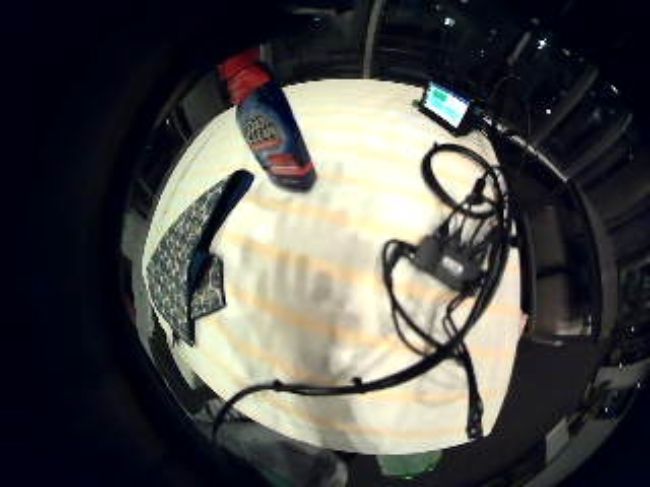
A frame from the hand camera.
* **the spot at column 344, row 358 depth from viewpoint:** 14cm
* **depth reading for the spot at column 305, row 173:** 17cm
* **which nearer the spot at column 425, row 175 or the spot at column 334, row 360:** the spot at column 334, row 360
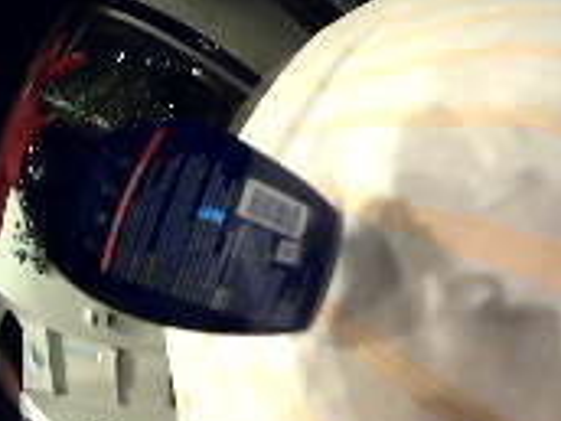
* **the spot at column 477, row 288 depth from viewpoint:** 5cm
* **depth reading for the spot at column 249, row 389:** 13cm
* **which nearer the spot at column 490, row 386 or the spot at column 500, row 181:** the spot at column 490, row 386
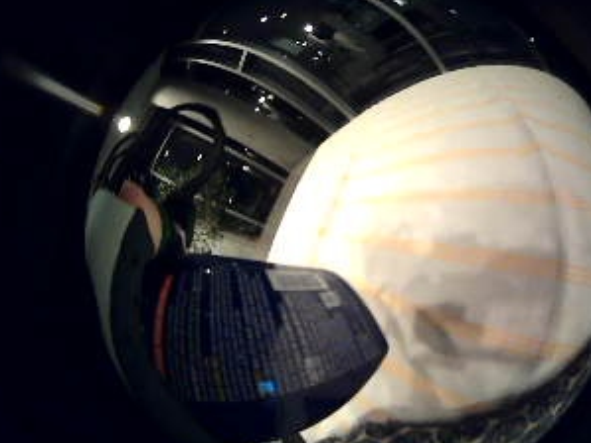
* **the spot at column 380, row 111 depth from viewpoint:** 28cm
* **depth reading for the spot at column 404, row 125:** 18cm
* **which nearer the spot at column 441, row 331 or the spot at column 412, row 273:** the spot at column 441, row 331
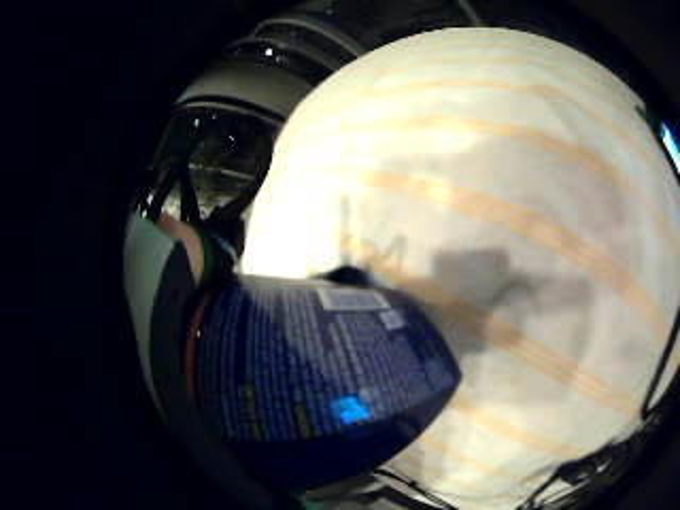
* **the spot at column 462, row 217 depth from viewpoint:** 9cm
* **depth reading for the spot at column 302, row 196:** 19cm
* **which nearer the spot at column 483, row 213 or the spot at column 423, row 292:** the spot at column 483, row 213
